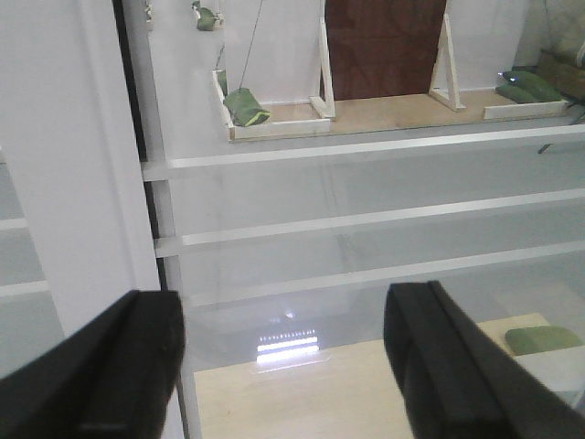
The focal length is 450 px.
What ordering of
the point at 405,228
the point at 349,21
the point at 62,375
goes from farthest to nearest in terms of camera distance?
the point at 405,228
the point at 349,21
the point at 62,375

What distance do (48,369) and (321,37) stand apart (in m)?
0.291

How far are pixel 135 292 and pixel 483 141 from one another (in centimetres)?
33.4

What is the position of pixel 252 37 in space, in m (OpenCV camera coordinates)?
(-0.021, -0.113, 0.312)

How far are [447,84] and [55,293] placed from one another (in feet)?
1.130

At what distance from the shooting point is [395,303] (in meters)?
0.100

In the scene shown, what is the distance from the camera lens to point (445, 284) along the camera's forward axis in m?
0.446

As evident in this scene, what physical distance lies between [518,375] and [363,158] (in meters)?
0.283

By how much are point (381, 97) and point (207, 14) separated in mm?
143

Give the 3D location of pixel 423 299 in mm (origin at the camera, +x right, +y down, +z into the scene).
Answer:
(31, 22, 100)

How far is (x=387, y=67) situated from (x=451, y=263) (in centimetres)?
20.3

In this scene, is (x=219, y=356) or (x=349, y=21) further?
(x=219, y=356)

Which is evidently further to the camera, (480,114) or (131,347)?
(480,114)

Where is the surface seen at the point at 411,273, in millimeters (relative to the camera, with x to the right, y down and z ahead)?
(122, 69, 429)

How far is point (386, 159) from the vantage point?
1.171 ft

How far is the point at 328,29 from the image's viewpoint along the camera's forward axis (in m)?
0.319

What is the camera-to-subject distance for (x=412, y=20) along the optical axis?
0.330 meters

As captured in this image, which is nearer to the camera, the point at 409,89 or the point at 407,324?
the point at 407,324

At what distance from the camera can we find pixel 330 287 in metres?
0.417

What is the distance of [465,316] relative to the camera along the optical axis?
0.325 feet

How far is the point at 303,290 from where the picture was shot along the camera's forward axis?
0.411 meters

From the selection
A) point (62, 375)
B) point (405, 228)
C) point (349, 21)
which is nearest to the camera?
point (62, 375)

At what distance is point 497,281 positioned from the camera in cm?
45.9
